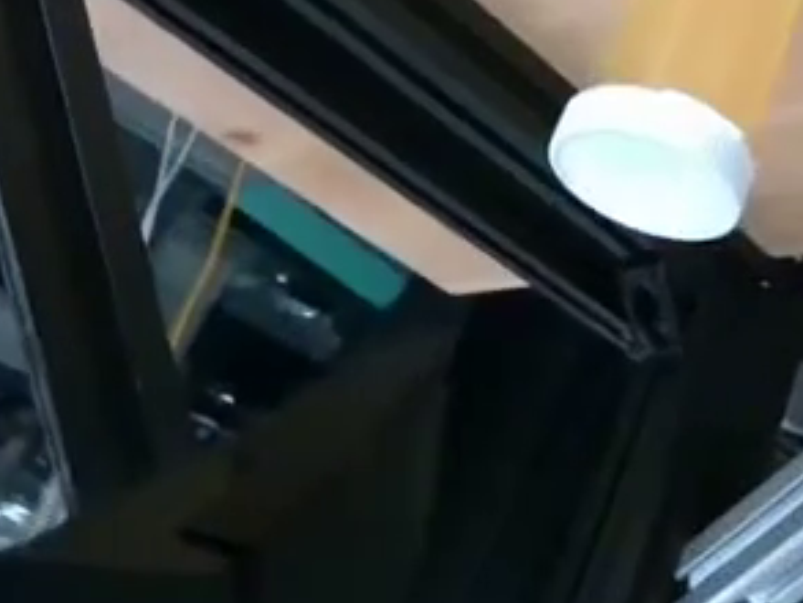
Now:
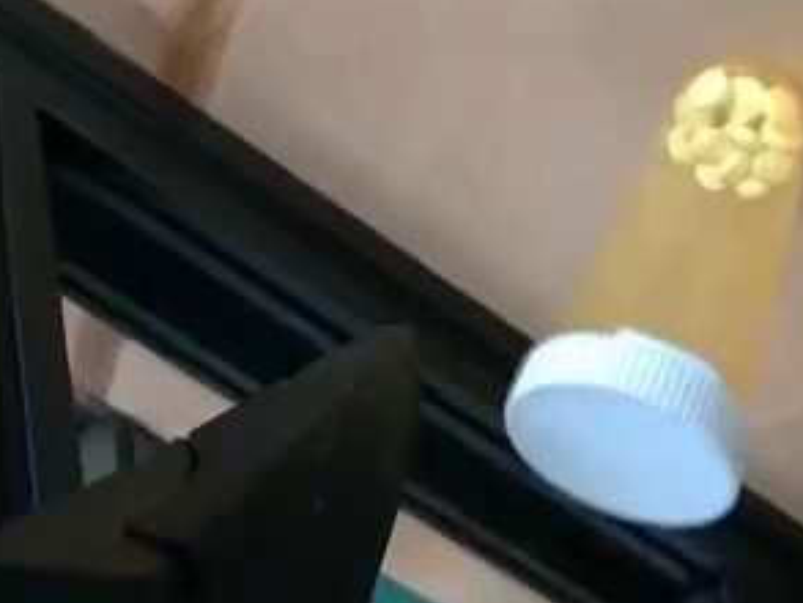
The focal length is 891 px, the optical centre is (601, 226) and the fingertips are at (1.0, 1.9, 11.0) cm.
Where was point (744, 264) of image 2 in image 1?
[757, 18]
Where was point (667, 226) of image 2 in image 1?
out of view
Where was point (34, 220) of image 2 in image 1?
out of view
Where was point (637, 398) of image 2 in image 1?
[673, 150]
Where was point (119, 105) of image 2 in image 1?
out of view
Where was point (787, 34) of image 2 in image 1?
out of view
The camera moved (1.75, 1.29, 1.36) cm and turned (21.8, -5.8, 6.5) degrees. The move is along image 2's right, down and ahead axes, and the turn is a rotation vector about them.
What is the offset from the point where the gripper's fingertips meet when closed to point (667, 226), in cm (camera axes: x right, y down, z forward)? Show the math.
Same point in image 1: out of view, so can't triangulate
Estimated depth ≈ 11.5 cm
Right of the camera = (x − centre x) × depth / focal length = (667 − 601) × 11.5 / 891 = 0.9 cm
Down from the camera = (y − centre y) × depth / focal length = (226 − 226) × 11.5 / 891 = 0.0 cm
From the fingertips = (right, down, depth) − fingertips = (0.9, 0.0, 11.5) − (1.0, 1.9, 11.0) = (-0.1, -1.9, 0.5) cm
Would the fingertips close on that exact spot? maybe
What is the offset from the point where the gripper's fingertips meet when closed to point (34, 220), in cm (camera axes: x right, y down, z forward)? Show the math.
Same point in image 1: out of view, so can't triangulate
Estimated depth ≈ 16.1 cm
Right of the camera ≈ -10.4 cm
Down from the camera ≈ -0.1 cm
From the fingertips = (right, down, depth) − fingertips = (-10.4, -0.1, 16.1) − (1.0, 1.9, 11.0) = (-11.4, -2.0, 5.1) cm
Would the fingertips close on that exact spot? no
